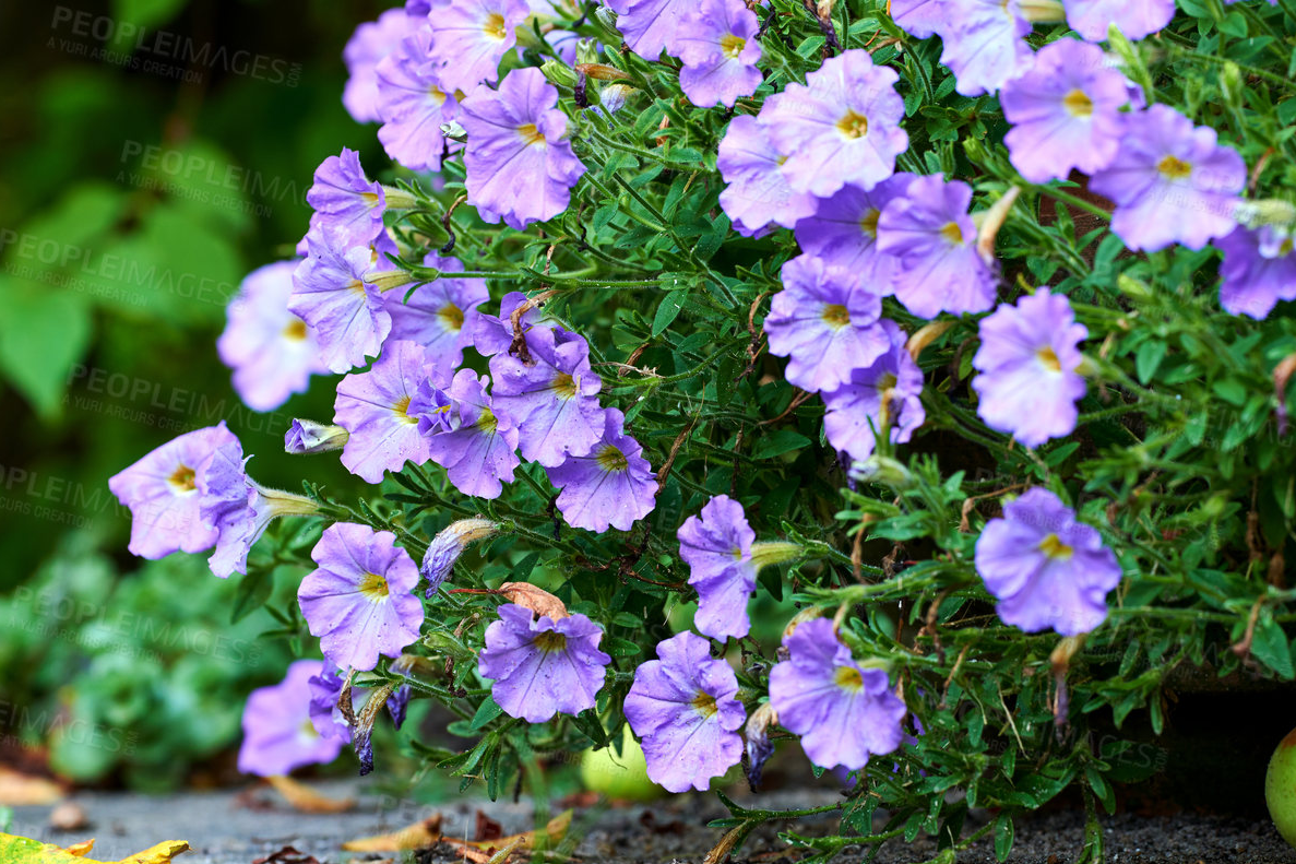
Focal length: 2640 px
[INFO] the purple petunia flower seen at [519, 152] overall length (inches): 2.1
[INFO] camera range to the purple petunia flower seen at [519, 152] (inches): 36.1
